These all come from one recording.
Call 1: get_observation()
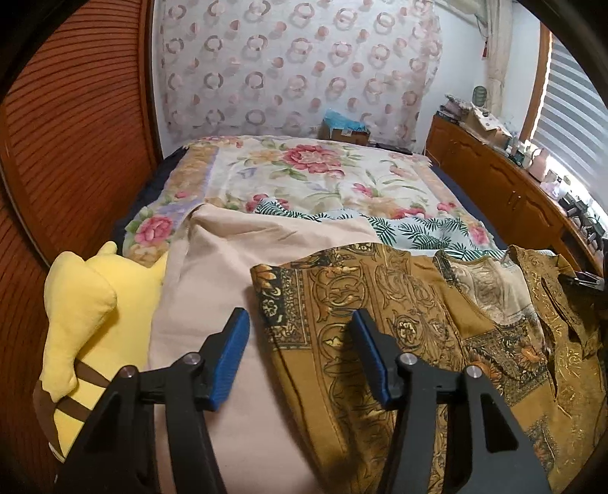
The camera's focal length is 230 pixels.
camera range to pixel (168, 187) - 66.2 cm.
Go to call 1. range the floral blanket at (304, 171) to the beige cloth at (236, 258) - 81.9 cm.
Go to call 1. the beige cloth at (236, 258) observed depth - 15.4 cm.
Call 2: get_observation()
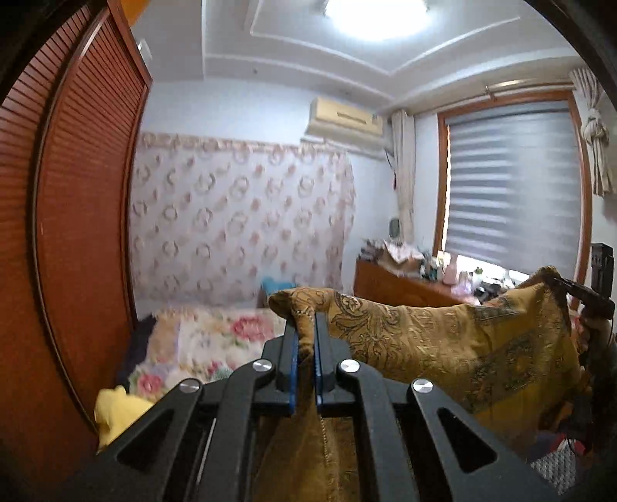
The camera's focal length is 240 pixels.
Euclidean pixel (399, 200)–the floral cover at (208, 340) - 217.2 cm.
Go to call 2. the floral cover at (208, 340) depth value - 113.0 cm.
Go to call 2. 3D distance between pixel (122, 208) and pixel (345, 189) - 202.0 cm.
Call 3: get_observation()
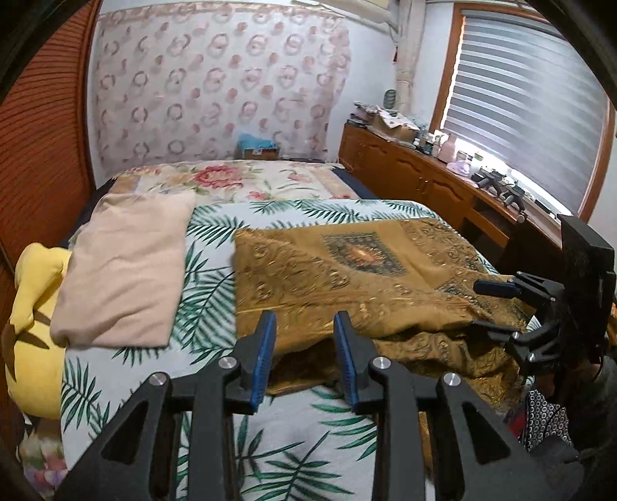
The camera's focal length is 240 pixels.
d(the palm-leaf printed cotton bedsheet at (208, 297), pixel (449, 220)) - 146.4 cm.
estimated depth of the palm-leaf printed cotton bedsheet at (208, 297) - 23.2 cm.
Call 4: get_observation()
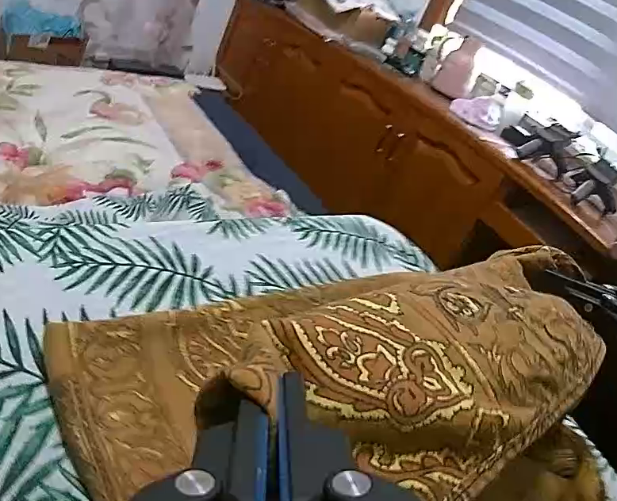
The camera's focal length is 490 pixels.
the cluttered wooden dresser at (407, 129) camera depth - 147.4 cm.
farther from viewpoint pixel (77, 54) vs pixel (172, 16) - Pixel (172, 16).
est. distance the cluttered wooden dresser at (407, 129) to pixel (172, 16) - 117.0 cm.
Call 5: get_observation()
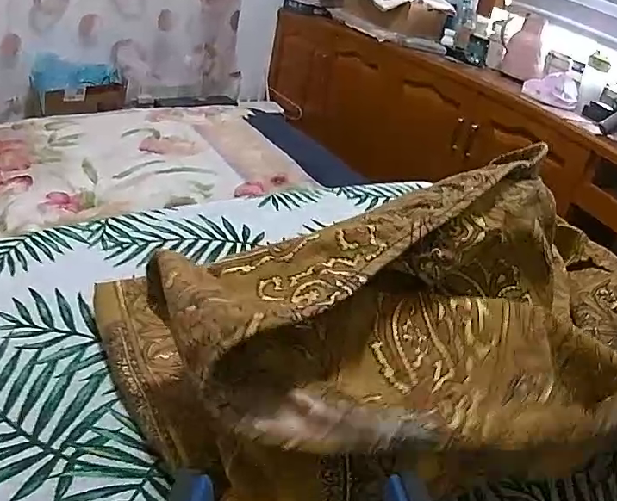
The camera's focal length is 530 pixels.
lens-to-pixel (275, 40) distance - 225.2 cm.
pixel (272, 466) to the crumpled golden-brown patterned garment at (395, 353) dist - 6.3 cm.
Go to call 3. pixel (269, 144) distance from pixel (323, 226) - 178.1 cm.
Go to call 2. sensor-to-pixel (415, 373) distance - 10.8 cm.
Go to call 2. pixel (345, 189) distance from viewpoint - 235.7 cm.
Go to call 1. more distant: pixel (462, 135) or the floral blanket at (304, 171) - Pixel (462, 135).
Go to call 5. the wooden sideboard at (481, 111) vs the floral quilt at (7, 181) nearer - The floral quilt.
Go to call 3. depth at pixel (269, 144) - 185.4 cm.
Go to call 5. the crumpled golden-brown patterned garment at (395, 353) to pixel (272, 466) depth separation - 3.3 cm.
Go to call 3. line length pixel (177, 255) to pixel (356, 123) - 224.3 cm.
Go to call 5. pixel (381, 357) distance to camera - 18.9 cm.
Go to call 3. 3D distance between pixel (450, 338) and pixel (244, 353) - 18.2 cm.
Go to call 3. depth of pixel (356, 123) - 197.8 cm.
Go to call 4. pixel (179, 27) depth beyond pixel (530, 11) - 38.6 cm.
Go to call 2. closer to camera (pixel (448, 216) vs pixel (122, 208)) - Pixel (122, 208).
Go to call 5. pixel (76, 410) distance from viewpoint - 21.3 cm.
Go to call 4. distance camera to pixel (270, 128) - 196.6 cm.
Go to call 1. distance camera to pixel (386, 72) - 136.1 cm.
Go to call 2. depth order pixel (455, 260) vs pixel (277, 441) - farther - Pixel (455, 260).
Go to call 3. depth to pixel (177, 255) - 24.3 cm.
